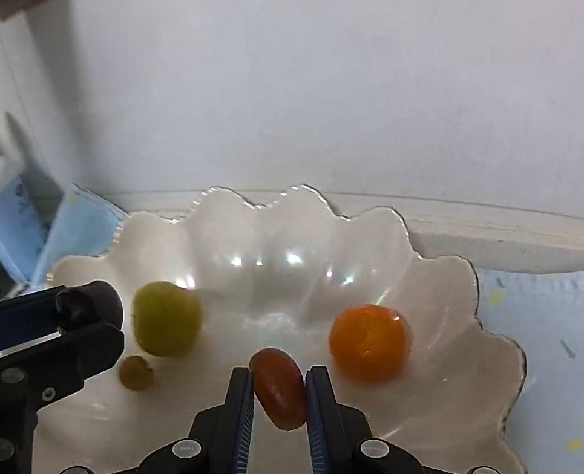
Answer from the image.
Please tell me the depth of the point at [428, 421] as seen from the camera. Use cm.
=> 16.6 cm
Is the point at [454, 467] out past 9 cm from the camera? Reply YES or NO.
=> YES
How far does the point at [415, 119] sit from the point at [416, 135] (cm)?
=> 1.2 cm
Could you estimate how far the point at [415, 119] is from the camera (cm)?
=> 22.3 cm
Would you say the point at [449, 262] sits under 10 cm away from the camera? Reply YES or NO.
=> NO
